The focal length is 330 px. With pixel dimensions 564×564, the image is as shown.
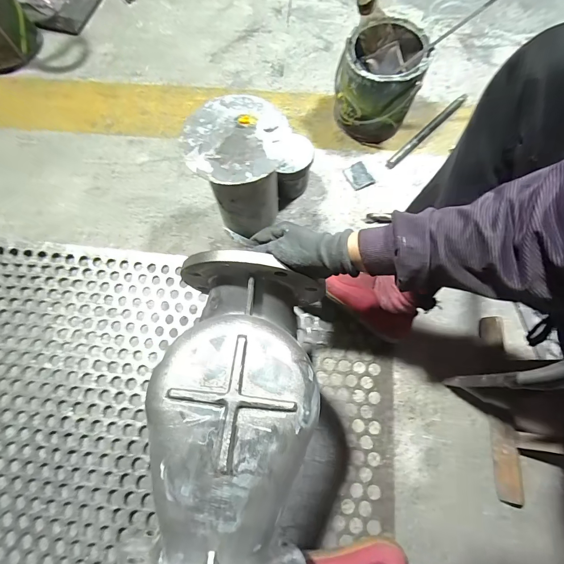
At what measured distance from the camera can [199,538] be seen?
0.332 meters

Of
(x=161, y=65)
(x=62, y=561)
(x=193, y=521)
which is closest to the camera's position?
(x=193, y=521)

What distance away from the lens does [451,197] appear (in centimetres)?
38.6

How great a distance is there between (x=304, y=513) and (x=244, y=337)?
1.098ft

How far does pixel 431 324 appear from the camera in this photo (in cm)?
60.0

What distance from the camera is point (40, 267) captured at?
632 millimetres

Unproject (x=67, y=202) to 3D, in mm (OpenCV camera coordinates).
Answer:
(-442, -163, 676)

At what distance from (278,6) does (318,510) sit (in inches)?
43.47

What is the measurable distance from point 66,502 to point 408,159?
880mm

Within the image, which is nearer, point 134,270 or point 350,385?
point 350,385

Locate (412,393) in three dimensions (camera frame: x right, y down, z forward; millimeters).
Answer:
(224, 190, 562)

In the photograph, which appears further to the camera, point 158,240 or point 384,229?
point 158,240

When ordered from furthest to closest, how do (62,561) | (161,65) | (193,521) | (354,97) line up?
1. (161,65)
2. (354,97)
3. (62,561)
4. (193,521)

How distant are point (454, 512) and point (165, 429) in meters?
0.468

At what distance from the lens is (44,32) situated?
813mm

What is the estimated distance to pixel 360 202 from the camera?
2.235ft

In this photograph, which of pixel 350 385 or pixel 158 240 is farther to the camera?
pixel 158 240

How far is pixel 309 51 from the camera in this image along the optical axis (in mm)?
799

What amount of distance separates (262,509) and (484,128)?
448mm

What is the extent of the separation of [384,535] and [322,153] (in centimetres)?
70.3

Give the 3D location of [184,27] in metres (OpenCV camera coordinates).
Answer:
(-0.242, -0.634, 0.820)

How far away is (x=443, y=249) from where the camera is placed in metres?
0.323

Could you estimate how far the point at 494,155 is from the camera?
0.331 metres
